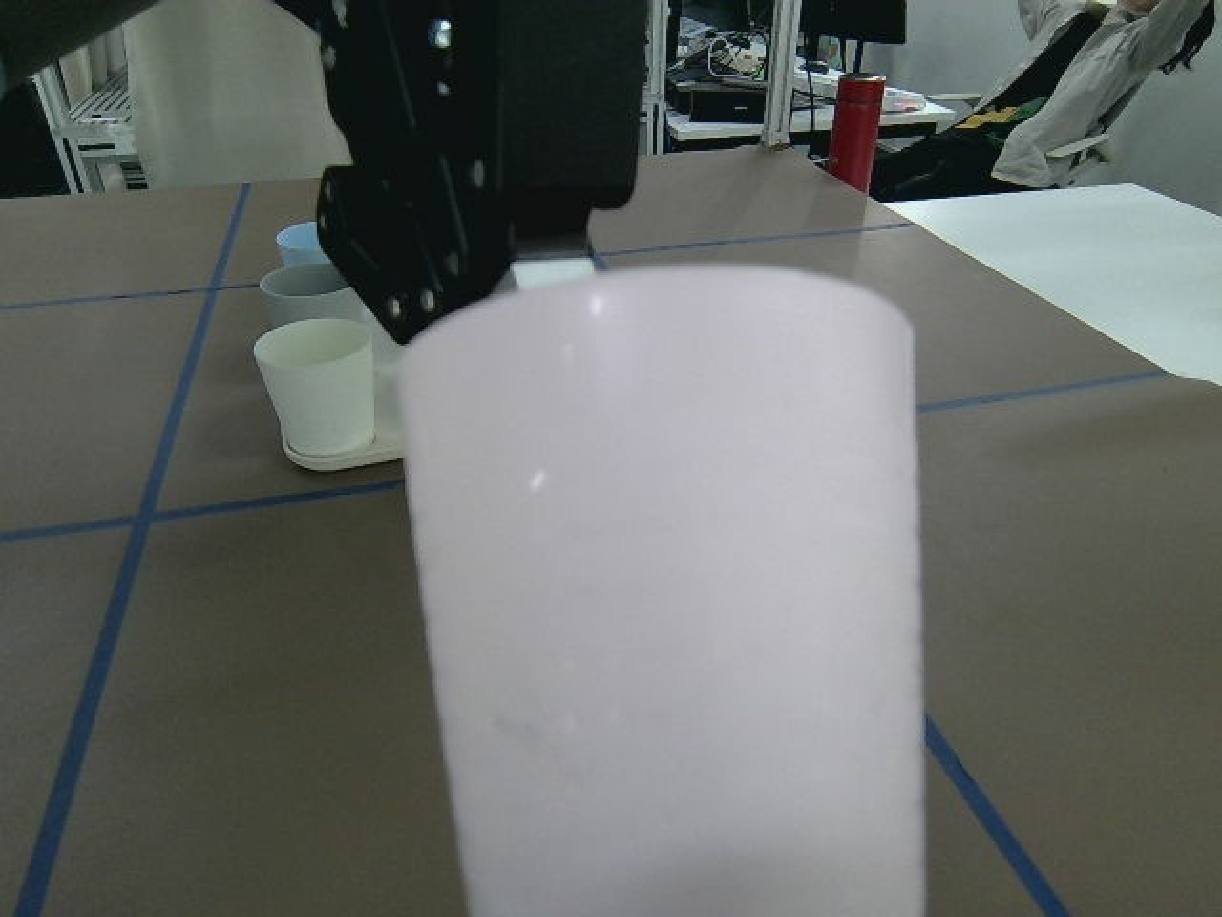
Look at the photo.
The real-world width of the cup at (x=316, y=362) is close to 68 mm.
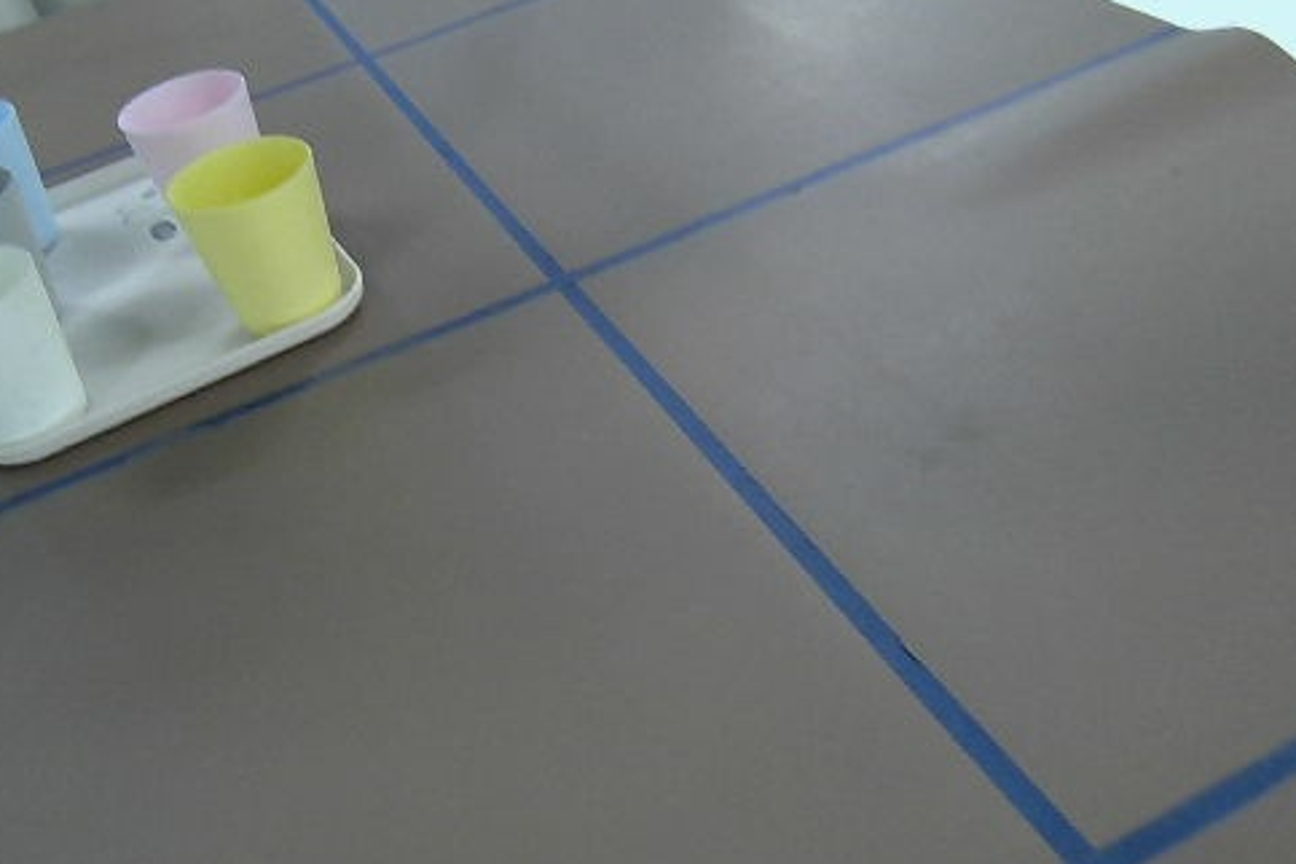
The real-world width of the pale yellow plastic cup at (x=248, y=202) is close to 66 mm.
